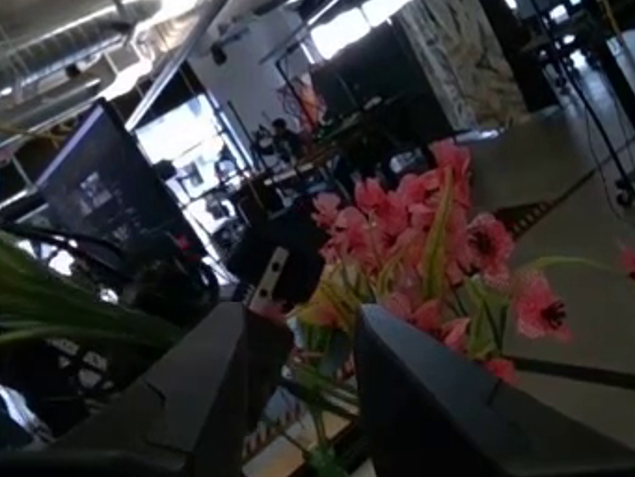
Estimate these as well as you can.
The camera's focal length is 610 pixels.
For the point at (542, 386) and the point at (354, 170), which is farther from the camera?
the point at (354, 170)
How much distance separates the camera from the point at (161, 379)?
approximately 0.07 metres
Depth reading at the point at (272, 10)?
approximately 5.49 metres
